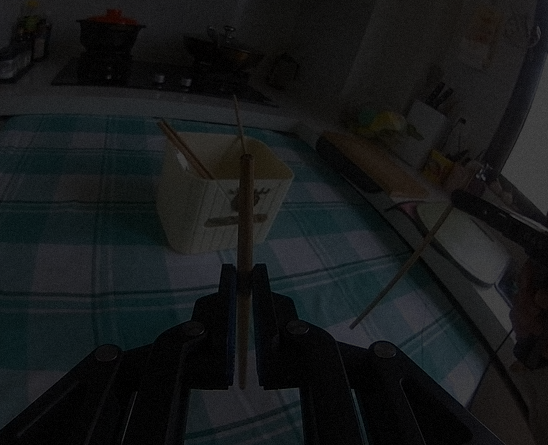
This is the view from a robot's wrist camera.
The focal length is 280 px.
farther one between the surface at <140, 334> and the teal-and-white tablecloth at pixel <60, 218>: teal-and-white tablecloth at pixel <60, 218>
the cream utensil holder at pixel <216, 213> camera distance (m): 0.35
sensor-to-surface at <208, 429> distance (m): 0.21
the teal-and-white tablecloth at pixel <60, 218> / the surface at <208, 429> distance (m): 0.34
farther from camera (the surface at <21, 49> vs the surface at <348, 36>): surface at <348, 36>
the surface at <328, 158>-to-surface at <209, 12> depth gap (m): 0.17
